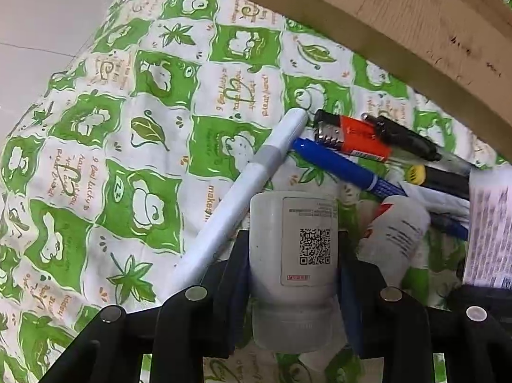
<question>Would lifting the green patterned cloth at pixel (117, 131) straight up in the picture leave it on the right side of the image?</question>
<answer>no</answer>
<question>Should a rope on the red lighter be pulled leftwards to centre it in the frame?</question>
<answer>yes</answer>
